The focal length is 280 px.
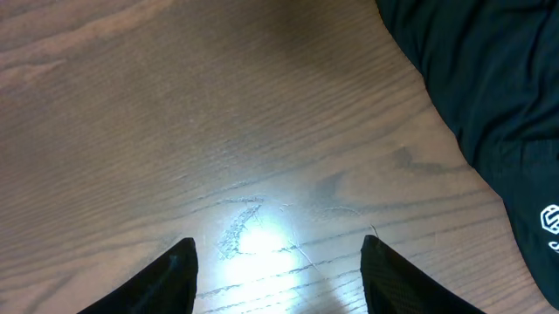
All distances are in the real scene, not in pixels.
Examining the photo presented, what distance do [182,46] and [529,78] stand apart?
27.6 centimetres

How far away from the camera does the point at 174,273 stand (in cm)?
7.5

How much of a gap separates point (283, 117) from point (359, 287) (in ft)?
0.552

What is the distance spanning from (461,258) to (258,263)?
0.180 metres

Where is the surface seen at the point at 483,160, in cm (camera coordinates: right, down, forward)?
(17.0, 0.4, 23.1)

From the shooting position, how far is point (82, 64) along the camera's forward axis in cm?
24.5

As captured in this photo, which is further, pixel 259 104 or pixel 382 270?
pixel 259 104

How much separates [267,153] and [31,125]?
21.6cm

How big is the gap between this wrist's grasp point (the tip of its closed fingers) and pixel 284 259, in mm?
173

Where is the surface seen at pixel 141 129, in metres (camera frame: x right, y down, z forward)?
(-0.120, -0.023, 0.249)

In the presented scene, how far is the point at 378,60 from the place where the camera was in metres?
0.231

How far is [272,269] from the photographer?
0.259 metres

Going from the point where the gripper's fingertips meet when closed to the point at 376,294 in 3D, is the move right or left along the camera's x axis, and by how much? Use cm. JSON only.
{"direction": "right", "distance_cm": 2.9}

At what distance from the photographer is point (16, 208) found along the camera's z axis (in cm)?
26.6

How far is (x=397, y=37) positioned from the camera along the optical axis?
225 mm

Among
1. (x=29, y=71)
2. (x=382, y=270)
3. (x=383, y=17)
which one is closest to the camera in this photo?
(x=382, y=270)

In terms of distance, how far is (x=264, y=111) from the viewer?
0.241 meters

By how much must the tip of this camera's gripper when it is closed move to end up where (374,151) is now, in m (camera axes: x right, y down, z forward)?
(0.083, -0.039, 0.146)

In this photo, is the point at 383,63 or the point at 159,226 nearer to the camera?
the point at 383,63

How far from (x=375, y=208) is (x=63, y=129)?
28.7 centimetres

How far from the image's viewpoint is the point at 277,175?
0.248 metres

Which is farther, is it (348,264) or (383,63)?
(348,264)

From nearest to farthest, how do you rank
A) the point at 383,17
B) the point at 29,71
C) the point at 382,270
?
the point at 382,270 < the point at 383,17 < the point at 29,71

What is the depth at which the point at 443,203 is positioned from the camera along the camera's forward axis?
243 millimetres

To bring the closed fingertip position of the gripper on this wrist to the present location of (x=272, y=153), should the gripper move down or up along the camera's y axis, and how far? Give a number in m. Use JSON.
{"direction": "up", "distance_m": 0.036}

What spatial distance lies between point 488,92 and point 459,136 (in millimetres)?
40

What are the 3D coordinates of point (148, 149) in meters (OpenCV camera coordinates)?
(-0.115, -0.005, 0.251)
